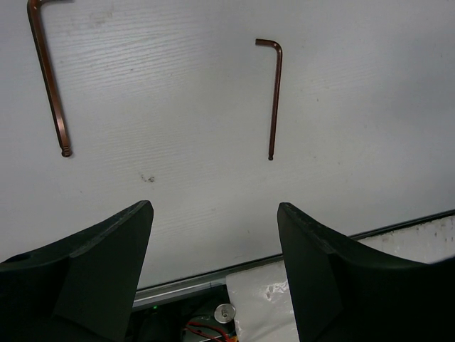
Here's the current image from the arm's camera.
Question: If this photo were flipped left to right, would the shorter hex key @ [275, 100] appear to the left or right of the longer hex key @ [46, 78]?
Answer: left

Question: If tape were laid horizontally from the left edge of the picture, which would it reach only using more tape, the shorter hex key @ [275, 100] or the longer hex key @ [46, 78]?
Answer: the shorter hex key

